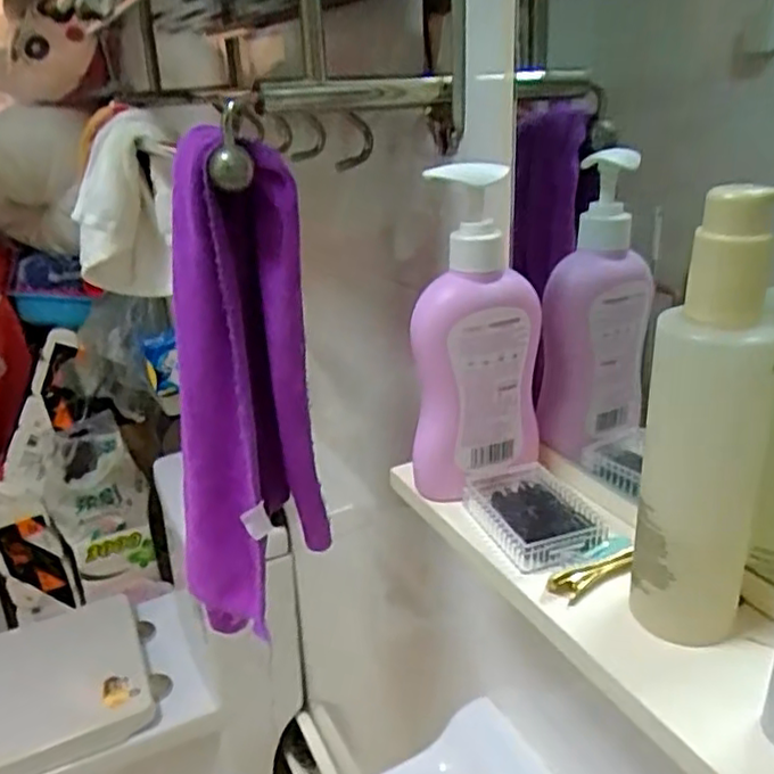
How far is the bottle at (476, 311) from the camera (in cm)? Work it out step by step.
Endpoints: (461, 163), (461, 500)
Actual size: about 19.7 cm
Size in pixels = 500 - 163 = 337 px
Focal length: about 730 px
Distance from the camera = focal length * actual size / size in pixels = 730 * 19.7 / 337 = 42.7 cm
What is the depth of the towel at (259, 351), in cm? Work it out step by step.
Endpoints: (239, 141), (266, 635)
Actual size: about 36.7 cm
Size in pixels = sqrt((266 - 239)^2 + (635 - 141)^2) = 495 px
Distance from the camera = focal length * actual size / size in pixels = 730 * 36.7 / 495 = 54.1 cm
